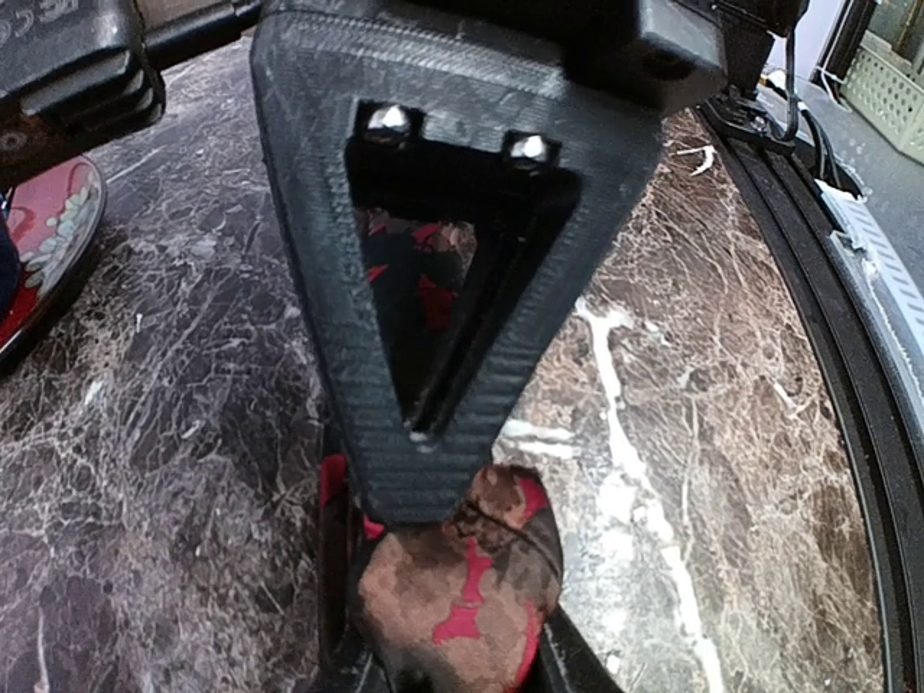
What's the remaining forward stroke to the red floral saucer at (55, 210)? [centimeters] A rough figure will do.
11
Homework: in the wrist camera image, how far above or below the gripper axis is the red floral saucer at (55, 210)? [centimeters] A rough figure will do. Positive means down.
-8
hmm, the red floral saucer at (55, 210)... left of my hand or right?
left
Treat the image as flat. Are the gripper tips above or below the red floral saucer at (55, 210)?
below
